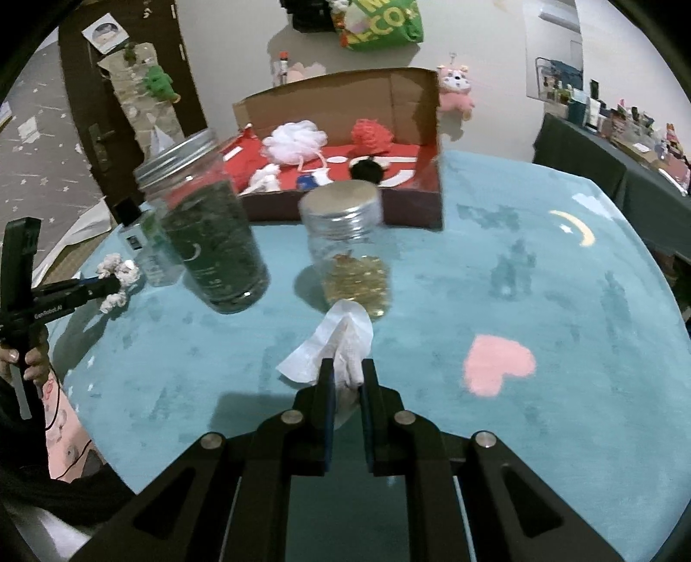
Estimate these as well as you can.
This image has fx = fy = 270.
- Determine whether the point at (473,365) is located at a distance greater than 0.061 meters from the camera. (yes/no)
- Yes
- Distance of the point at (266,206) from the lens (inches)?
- 9.7 inches
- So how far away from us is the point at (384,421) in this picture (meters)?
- 0.078 meters
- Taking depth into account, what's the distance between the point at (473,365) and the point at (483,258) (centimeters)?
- 9.6 centimeters
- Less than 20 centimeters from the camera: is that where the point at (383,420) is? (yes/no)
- Yes
